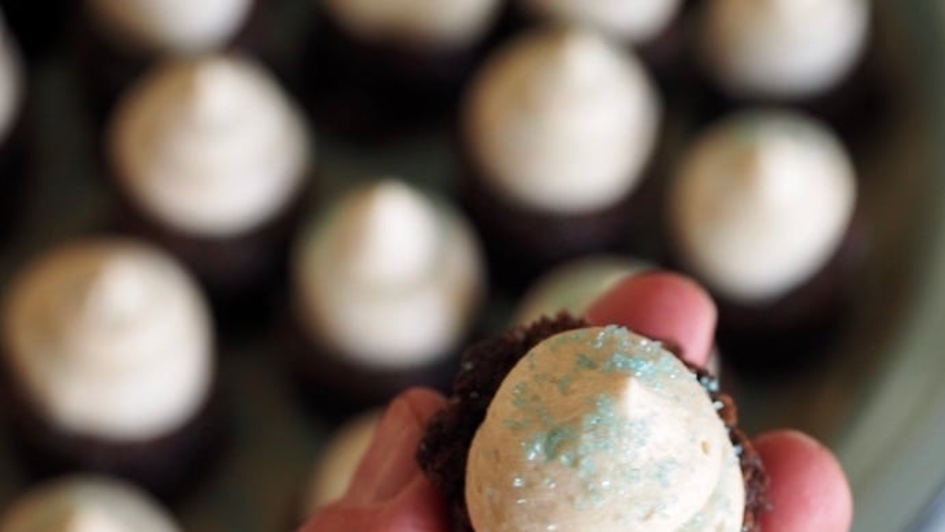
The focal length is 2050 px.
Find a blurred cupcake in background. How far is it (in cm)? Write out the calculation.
Pixel: (557, 149)
Edges: (518, 289), (587, 29)
Span in pixels = √((587 - 518)² + (289 - 29)²) = 269 px
Actual span ≈ 5.0 cm
Depth = focal length · actual span / span in pixels = 2050 · 5.0 / 269 = 38.1 cm
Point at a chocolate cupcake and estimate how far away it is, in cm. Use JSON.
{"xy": [591, 493], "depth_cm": 23.3}
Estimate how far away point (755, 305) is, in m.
0.38
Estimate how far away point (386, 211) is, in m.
0.36
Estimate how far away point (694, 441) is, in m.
0.24
